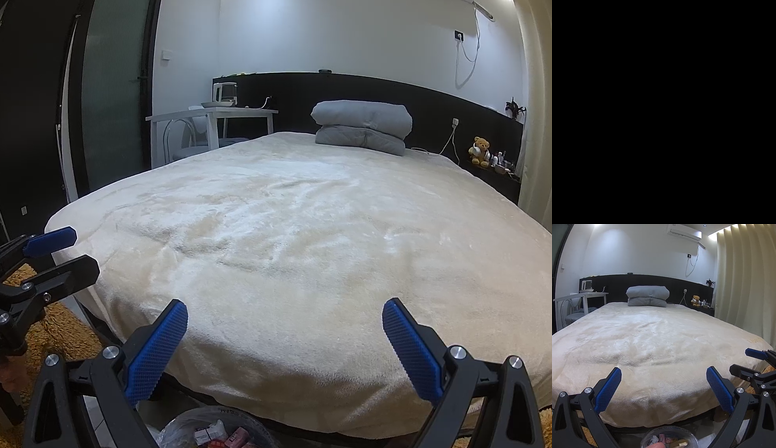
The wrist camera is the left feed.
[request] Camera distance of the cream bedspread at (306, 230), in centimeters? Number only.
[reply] 37.0
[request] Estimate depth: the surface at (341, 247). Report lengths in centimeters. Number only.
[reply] 32.6
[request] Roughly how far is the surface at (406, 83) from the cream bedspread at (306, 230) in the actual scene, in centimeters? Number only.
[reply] 196.4
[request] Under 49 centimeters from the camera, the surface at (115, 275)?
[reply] Yes.
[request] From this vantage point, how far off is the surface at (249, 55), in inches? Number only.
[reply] 75.9
